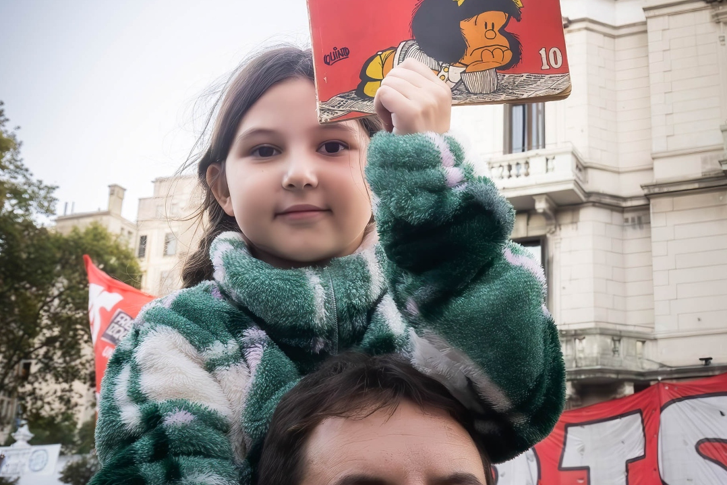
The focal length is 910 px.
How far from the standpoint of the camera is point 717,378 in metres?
10.6

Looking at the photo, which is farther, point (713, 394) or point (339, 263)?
point (713, 394)

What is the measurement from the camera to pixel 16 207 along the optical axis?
20484mm

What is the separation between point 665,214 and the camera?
18.7 meters

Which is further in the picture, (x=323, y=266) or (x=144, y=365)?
(x=323, y=266)

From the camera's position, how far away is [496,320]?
1594 mm

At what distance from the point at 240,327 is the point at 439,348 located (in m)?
0.43

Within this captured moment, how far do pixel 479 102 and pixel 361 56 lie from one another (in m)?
0.28

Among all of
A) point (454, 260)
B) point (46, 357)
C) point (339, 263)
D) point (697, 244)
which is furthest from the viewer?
point (46, 357)

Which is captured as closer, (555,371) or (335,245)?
(555,371)

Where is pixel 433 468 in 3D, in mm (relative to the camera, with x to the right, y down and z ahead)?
(113, 366, 1455)

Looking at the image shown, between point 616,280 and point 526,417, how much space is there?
17.9m

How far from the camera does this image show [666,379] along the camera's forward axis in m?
17.6

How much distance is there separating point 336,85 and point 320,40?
0.12 metres

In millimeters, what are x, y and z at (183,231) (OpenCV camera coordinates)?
(-517, -29, 2675)

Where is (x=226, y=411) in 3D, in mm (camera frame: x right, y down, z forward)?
(-248, 307, 1652)

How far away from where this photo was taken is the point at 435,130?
181 centimetres

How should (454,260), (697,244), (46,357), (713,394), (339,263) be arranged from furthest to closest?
(46,357) > (697,244) > (713,394) > (339,263) > (454,260)

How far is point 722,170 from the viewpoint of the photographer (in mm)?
17978

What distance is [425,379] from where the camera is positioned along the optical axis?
1.61 m

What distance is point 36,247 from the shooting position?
20605mm

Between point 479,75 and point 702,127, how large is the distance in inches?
718

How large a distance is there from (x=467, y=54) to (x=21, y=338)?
20.2 metres
